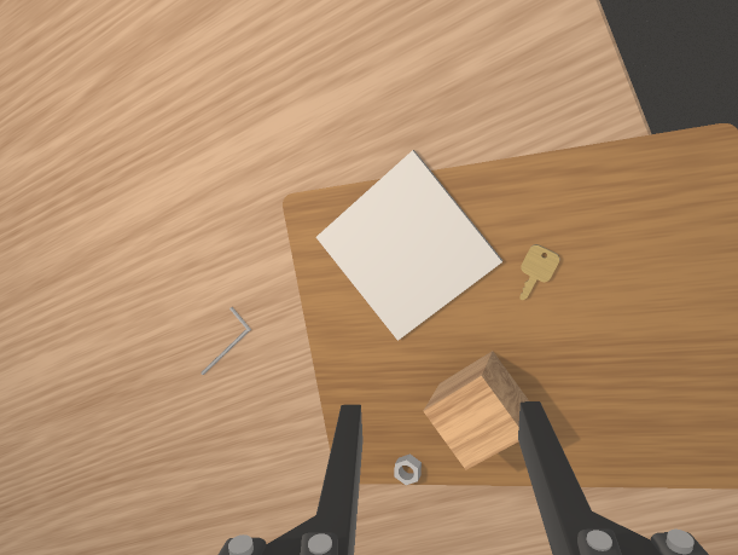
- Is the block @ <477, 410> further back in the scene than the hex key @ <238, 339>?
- No.
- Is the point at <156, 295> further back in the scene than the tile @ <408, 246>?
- Yes.
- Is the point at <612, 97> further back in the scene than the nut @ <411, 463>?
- No.
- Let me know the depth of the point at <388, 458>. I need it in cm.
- 49.8 centimeters.
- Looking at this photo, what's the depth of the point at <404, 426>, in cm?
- 48.7 centimeters.
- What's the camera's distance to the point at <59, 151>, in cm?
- 54.2 centimeters.
